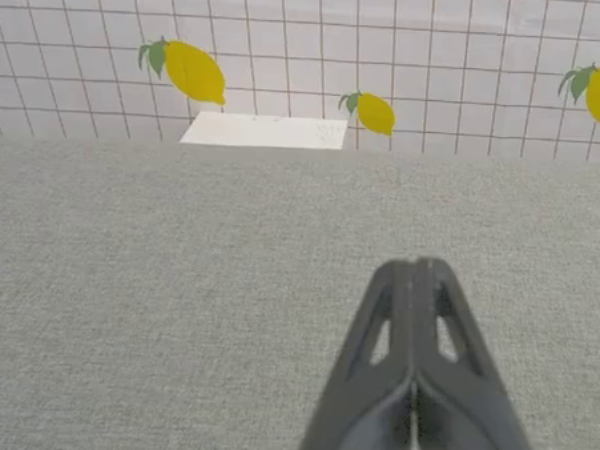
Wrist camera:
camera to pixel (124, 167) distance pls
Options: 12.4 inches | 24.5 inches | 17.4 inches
17.4 inches
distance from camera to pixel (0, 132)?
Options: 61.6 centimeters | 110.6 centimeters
110.6 centimeters
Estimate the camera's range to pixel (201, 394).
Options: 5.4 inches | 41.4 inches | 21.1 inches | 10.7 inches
10.7 inches
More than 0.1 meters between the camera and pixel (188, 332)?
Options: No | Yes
Yes
